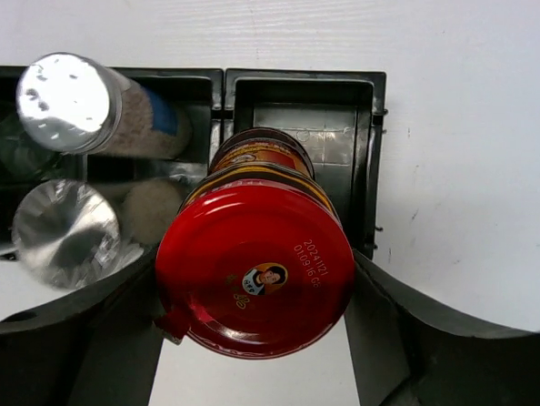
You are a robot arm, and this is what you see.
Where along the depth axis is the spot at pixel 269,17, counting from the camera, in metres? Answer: 0.341 m
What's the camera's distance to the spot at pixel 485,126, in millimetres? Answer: 327 mm
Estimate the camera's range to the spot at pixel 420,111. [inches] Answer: 13.1 in
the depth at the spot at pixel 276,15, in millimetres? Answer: 340 mm
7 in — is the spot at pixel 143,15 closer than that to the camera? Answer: no
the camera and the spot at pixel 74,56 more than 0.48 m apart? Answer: no
